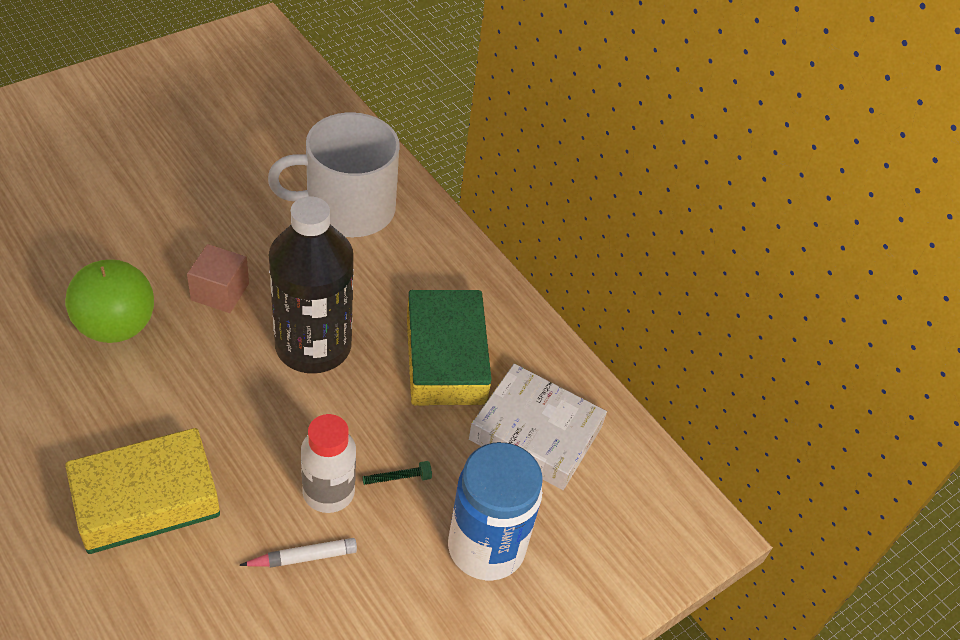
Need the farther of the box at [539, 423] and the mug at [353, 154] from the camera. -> mug
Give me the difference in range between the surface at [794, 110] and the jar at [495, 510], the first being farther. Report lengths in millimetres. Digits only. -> 362
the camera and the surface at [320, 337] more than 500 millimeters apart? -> yes
